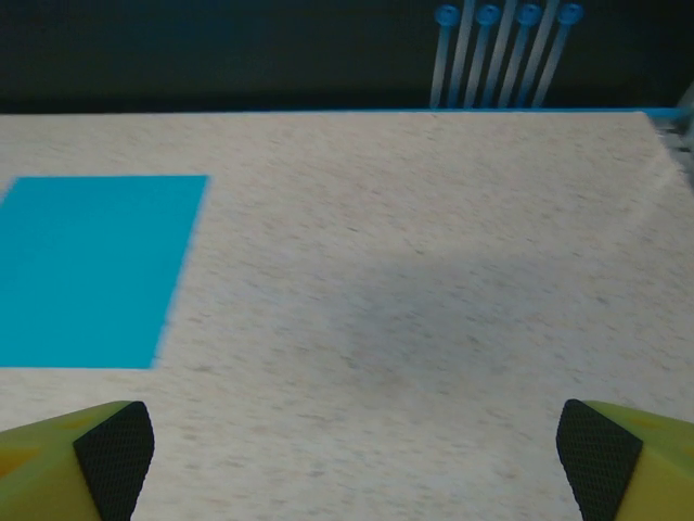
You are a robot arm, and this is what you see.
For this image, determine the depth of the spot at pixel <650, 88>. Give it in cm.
Around 44.3 centimetres.
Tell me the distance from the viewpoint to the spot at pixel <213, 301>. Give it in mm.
Around 316 millimetres.
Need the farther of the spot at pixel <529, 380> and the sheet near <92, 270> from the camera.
The sheet near <92, 270>.
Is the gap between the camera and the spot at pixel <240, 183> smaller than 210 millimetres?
No.
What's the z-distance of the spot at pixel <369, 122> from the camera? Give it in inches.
Around 17.1 inches.
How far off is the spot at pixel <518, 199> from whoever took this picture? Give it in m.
Around 0.368 metres.
